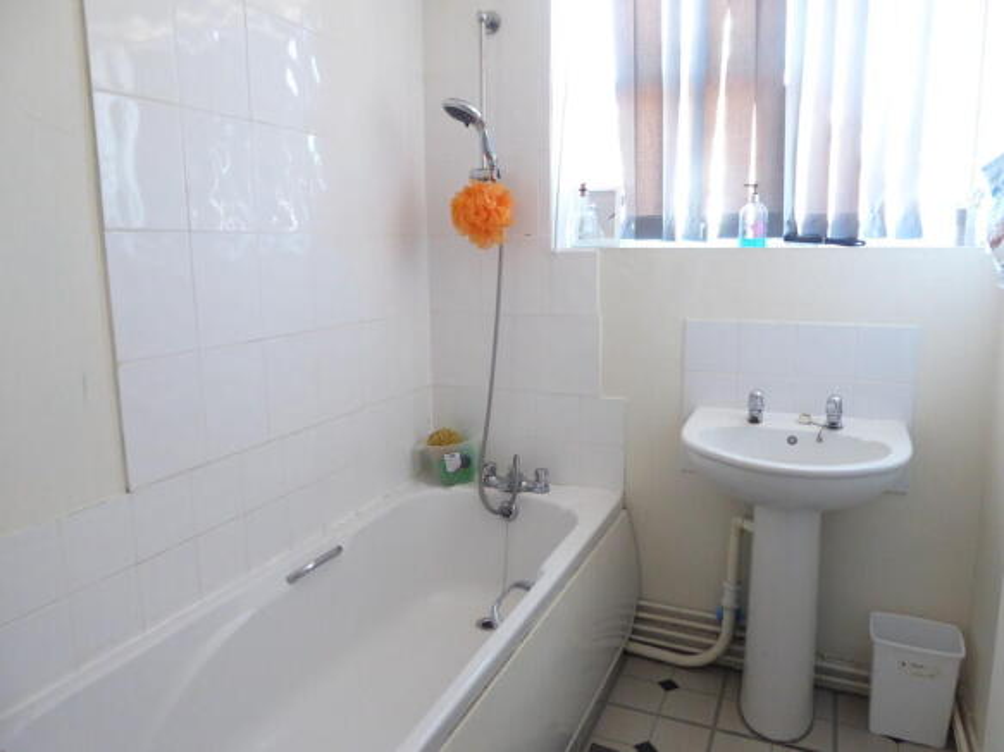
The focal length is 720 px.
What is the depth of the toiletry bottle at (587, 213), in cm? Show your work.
Opposite edges: (586, 183), (586, 242)
Real size ≈ 19.0 cm
Apparent size = 242 - 183 = 59 px
Distance = focal length · real size / apparent size = 720 · 19.0 / 59 = 231.9 cm
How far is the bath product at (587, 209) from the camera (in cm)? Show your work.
Opposite edges: (580, 183), (594, 242)
Real size ≈ 19.6 cm
Apparent size = √((594 - 580)² + (242 - 183)²) = 61 px
Distance = focal length · real size / apparent size = 720 · 19.6 / 61 = 231.3 cm
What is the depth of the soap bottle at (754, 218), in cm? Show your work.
Opposite edges: (754, 182), (752, 246)
Real size ≈ 19.0 cm
Apparent size = √((754 - 752)² + (246 - 182)²) = 64 px
Distance = focal length · real size / apparent size = 720 · 19.0 / 64 = 213.8 cm
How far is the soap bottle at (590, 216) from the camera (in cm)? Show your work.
Opposite edges: (580, 183), (594, 242)
Real size ≈ 19.6 cm
Apparent size = √((594 - 580)² + (242 - 183)²) = 61 px
Distance = focal length · real size / apparent size = 720 · 19.6 / 61 = 231.3 cm
